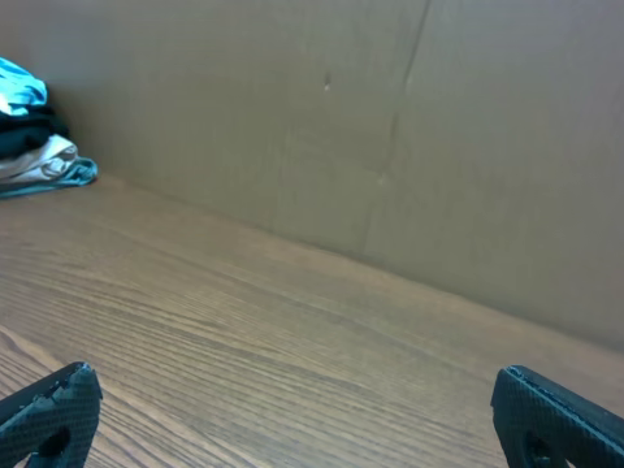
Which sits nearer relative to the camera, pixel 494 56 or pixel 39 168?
pixel 494 56

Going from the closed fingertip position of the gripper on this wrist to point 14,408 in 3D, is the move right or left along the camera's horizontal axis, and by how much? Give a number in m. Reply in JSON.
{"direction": "left", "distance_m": 0.045}

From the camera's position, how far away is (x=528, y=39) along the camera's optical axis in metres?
0.485

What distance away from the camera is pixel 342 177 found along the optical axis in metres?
0.614

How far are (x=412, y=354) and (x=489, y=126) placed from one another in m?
0.295

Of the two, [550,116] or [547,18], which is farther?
[550,116]

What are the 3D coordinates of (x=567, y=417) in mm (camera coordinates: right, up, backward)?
(43, -31, -72)

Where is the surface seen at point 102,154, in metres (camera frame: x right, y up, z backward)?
(-0.378, 0.144, -0.742)

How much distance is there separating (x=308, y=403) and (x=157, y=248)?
30.5cm

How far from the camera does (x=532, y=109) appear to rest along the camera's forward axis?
0.511m

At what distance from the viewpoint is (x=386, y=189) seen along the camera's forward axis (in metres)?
0.603

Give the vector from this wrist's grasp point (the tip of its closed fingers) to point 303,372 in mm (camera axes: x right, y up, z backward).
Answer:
(-4, -101, -317)

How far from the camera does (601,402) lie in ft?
1.533

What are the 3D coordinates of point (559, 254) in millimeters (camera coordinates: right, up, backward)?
(326, -27, -566)

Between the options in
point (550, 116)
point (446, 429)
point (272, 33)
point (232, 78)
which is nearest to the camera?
point (446, 429)

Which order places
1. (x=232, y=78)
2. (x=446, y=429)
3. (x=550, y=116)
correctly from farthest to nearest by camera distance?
(x=232, y=78) > (x=550, y=116) > (x=446, y=429)

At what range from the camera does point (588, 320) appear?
587 mm

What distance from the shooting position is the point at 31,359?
1.157 feet

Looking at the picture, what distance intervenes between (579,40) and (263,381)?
1.622 feet

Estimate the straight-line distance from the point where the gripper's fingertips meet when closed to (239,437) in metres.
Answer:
0.274

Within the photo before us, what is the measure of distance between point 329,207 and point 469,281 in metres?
0.230

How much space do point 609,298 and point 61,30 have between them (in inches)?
35.75

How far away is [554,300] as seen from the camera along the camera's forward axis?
592 mm

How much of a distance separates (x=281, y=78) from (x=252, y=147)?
0.366 ft

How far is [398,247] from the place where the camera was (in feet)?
2.075

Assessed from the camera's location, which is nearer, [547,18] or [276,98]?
[547,18]

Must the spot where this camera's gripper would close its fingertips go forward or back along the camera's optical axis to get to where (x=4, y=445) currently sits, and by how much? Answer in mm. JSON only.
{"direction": "back", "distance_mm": 31}
